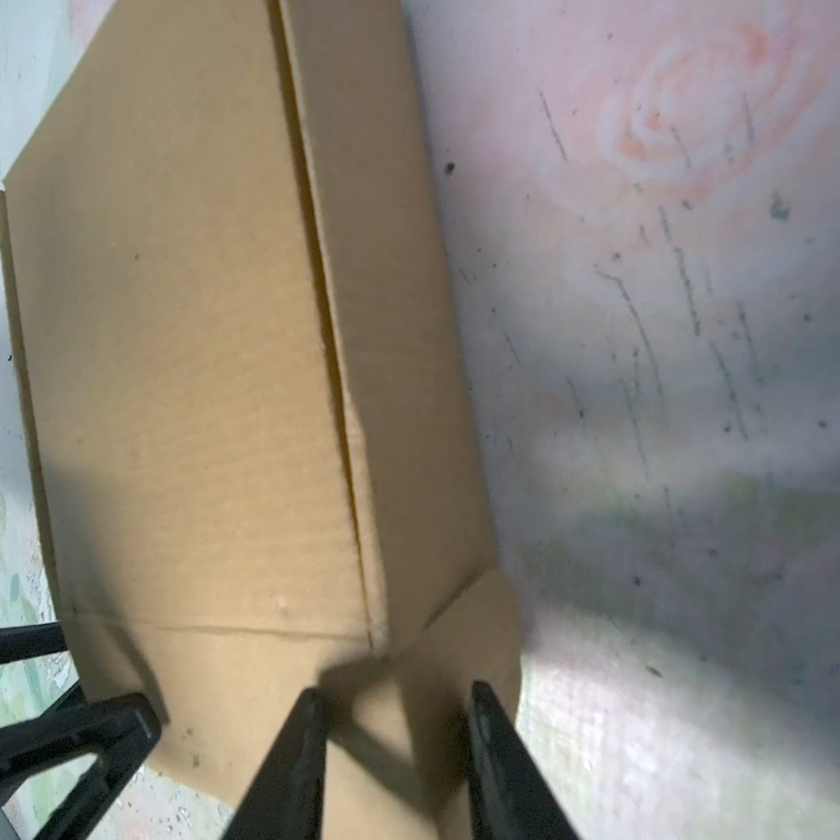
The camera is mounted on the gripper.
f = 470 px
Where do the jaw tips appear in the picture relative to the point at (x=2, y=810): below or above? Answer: Above.
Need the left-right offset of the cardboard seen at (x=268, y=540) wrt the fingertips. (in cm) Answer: Left: 2.6 centimetres.
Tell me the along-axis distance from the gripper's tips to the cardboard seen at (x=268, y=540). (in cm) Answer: 2.3 centimetres.
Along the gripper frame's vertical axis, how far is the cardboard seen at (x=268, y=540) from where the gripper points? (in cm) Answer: Up: 2.1 centimetres.
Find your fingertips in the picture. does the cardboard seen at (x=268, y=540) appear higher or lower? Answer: Higher.
